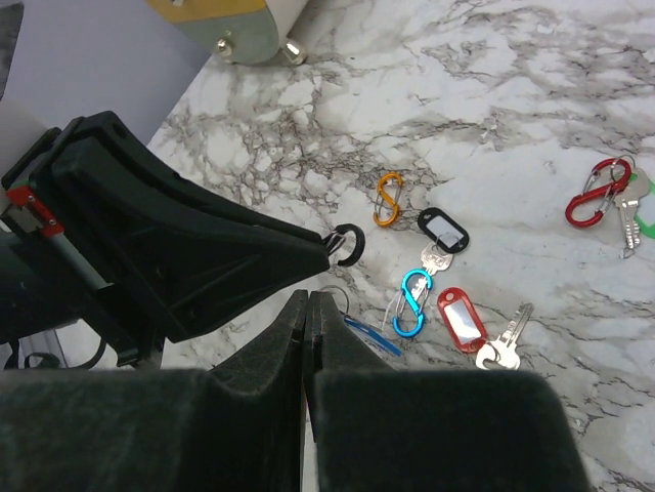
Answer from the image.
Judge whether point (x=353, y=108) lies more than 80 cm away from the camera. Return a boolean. false
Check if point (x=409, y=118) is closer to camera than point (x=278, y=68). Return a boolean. true
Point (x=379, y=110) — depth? 40.2 cm
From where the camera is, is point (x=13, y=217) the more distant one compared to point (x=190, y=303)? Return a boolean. false
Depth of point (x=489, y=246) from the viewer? 28.8 cm
